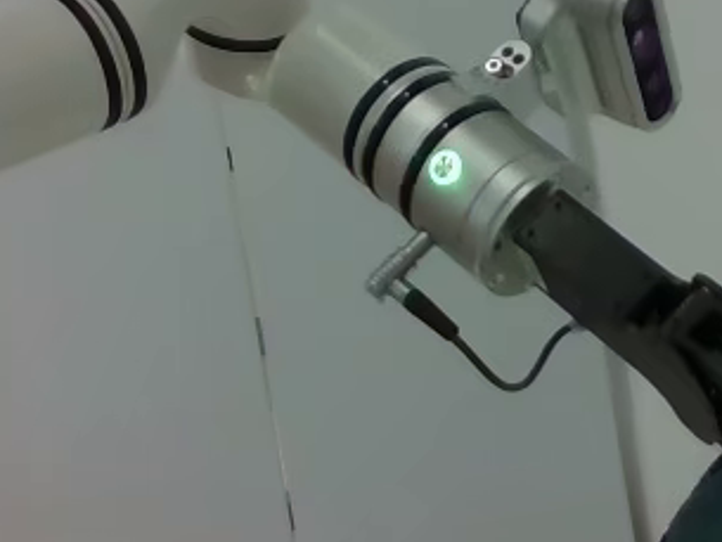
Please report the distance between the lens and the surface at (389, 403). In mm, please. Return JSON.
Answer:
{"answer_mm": 1435}
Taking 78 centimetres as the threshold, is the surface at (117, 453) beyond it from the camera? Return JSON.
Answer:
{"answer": true}
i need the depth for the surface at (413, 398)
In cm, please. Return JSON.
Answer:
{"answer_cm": 143.2}
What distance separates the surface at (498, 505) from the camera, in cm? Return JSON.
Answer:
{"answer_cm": 143.9}
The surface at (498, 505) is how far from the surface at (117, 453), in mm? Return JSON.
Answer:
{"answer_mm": 383}
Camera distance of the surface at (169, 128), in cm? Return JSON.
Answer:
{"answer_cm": 141.5}
